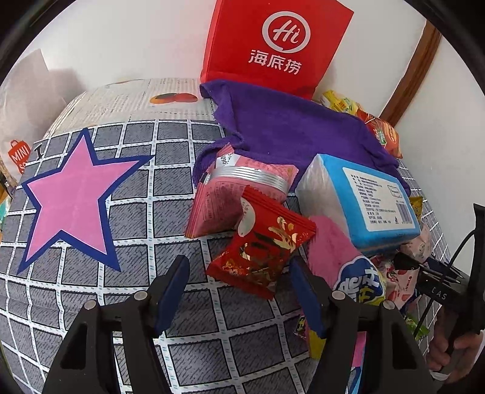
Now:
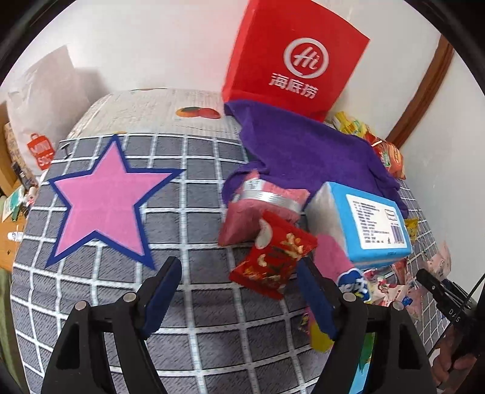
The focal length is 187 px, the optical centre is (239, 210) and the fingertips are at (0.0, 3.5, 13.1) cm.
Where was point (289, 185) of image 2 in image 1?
[272, 160]
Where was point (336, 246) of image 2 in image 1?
[336, 229]
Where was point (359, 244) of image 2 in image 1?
[364, 225]
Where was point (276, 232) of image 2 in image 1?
[260, 216]
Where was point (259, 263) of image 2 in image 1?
[242, 254]
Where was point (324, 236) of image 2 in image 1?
[320, 218]
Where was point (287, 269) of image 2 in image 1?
[278, 261]
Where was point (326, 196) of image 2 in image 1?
[318, 170]
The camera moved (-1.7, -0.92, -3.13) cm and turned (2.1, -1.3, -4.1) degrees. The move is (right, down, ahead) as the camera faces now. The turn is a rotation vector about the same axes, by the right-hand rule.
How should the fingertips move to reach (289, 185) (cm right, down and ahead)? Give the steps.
In image 1: (272, 160)
Lens distortion: small
Without the rotation = (272, 160) rotated by (-2.1, 1.3, 4.1) degrees = (279, 170)
Shift in y = 170 − 185 = -15 px
Pixels from centre = 170 − 210 = -40 px
Depth = (focal length × move down − pixels from centre × move ahead) / shift = (187 × (-0.92) − (-40) × (-3.13)) / (-15) = (-172.04 − 125.2) / (-15) = -297.24 / (-15) = 19.8 cm
Right of the camera ≈ 5.5 cm
Down from the camera ≈ -2.8 cm
From the fingertips = (right, down, depth) − fingertips = (5.5, -2.8, 19.8) − (0.0, 3.5, 13.1) = (5.5, -6.3, 6.7) cm
Would closing now pinch that exact spot? no
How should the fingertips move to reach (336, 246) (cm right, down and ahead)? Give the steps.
In image 1: (336, 229)
Lens distortion: too large to triangulate
Estimated depth ≈ 14.4 cm
Right of the camera ≈ 8.5 cm
Down from the camera ≈ 3.1 cm
From the fingertips = (right, down, depth) − fingertips = (8.5, 3.1, 14.4) − (0.0, 3.5, 13.1) = (8.5, -0.4, 1.3) cm
Would closing now pinch that exact spot? no
